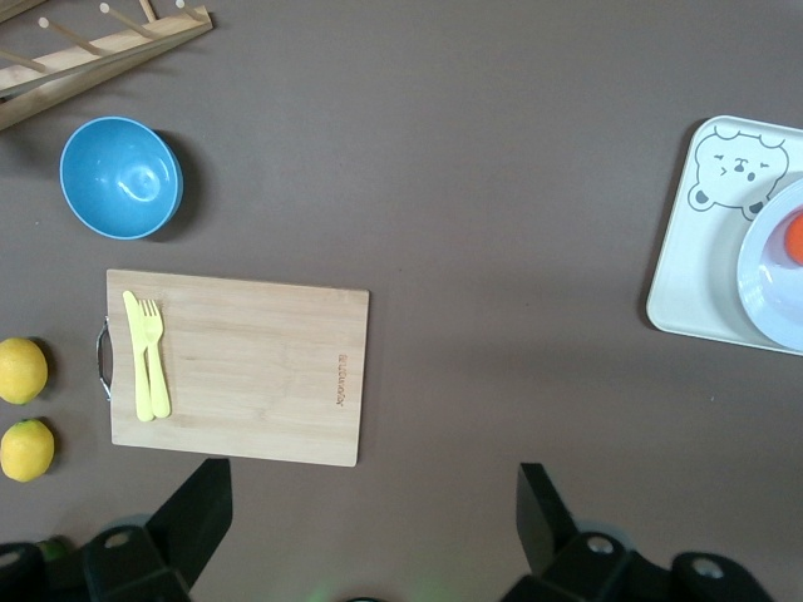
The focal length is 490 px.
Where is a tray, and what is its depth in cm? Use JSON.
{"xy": [701, 251], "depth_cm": 60.1}
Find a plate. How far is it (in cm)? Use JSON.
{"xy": [769, 284], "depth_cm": 60.8}
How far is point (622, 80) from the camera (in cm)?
57.0
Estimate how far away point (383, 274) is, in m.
0.614
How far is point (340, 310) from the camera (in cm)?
61.1
